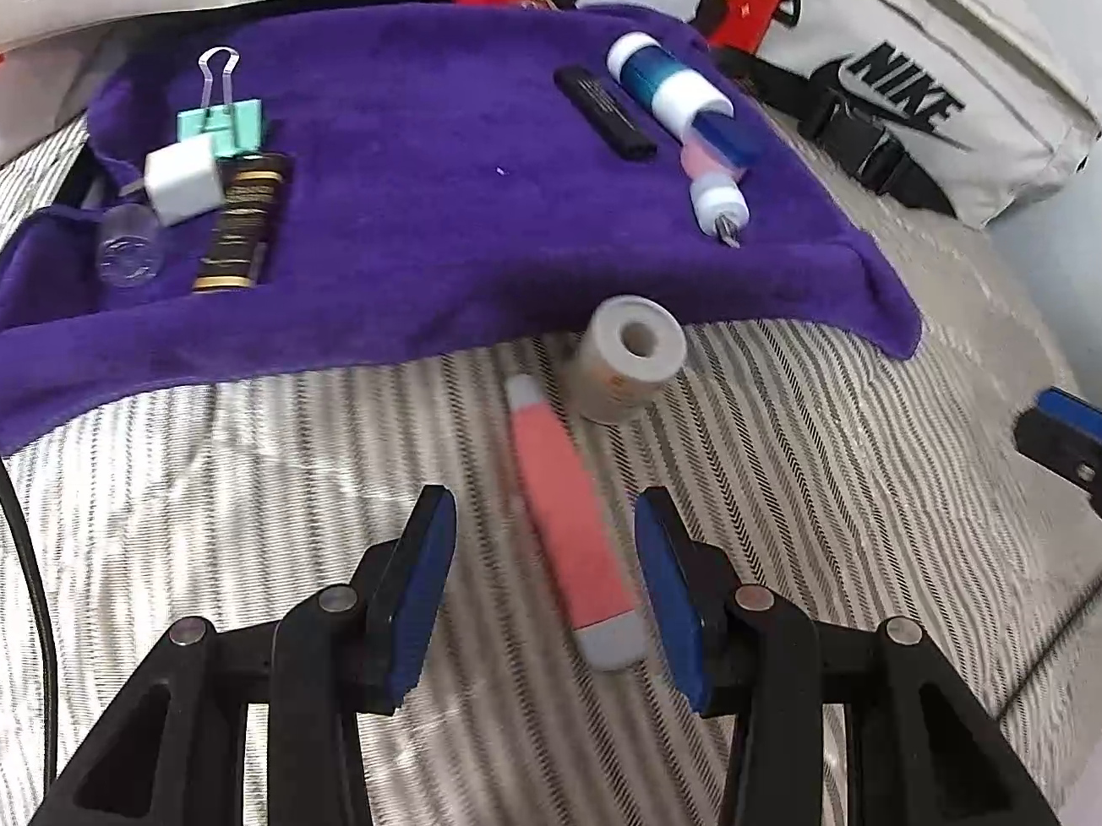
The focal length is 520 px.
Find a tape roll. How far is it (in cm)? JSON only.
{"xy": [625, 365], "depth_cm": 14.0}
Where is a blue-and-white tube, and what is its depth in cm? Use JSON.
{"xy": [668, 86], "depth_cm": 23.4}
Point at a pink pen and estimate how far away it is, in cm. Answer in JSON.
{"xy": [570, 525], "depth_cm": 13.4}
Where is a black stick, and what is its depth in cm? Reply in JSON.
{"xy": [604, 111], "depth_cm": 23.7}
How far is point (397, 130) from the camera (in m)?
0.215
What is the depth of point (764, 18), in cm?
29.5
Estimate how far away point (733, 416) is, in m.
0.175
